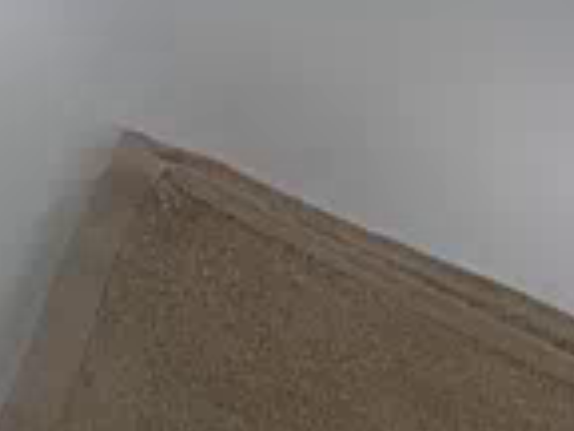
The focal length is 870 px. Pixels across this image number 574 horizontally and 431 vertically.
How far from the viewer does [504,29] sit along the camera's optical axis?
36.8 centimetres

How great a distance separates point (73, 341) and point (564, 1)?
0.261 metres

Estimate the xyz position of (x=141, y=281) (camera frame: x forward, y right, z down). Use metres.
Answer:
(0.275, -0.047, 0.021)

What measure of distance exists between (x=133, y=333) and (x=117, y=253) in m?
0.026

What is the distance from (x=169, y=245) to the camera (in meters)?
0.282

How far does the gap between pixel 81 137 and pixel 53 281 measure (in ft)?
0.171

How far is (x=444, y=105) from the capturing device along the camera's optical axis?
344mm

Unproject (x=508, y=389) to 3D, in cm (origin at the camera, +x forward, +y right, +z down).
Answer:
(29.7, 7.5, 6.0)

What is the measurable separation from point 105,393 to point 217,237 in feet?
0.211

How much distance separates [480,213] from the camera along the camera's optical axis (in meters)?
0.330

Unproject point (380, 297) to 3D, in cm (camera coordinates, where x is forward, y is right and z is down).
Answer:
(29.9, 3.2, 2.8)

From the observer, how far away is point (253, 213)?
295 mm

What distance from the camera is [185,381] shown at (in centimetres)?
26.8

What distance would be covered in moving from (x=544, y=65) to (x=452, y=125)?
0.189 feet

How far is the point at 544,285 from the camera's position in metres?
0.327

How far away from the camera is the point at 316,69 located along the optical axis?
33.2 cm

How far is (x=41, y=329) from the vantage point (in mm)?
252

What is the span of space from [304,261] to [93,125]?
3.39 inches
